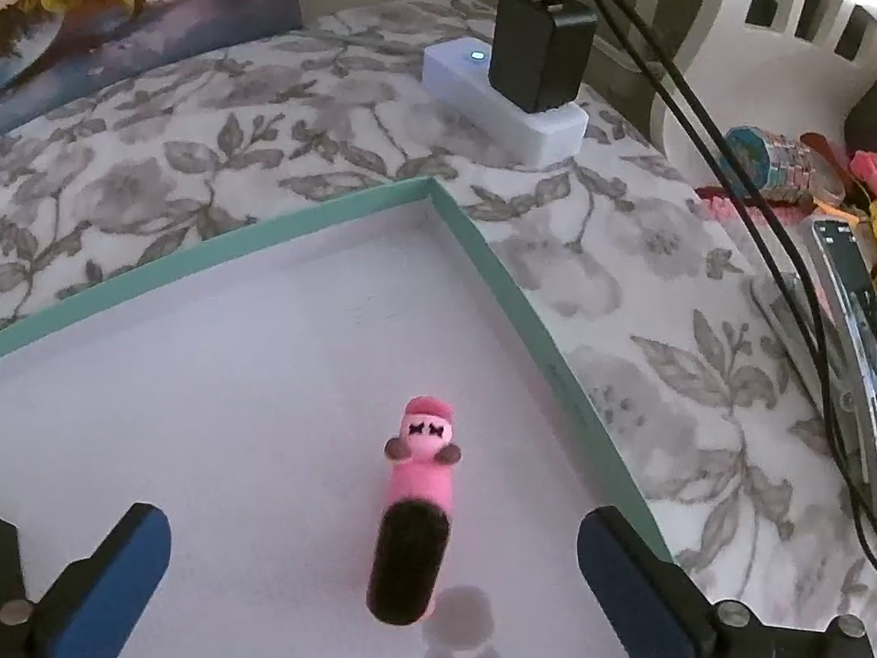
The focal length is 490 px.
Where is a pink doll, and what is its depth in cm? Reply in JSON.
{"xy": [421, 487], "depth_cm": 12.4}
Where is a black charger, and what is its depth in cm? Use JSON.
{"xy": [545, 32], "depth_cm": 19.4}
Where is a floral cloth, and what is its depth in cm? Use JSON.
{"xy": [190, 151], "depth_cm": 27.5}
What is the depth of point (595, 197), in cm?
24.9
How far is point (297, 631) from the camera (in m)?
0.150
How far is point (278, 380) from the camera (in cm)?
19.6
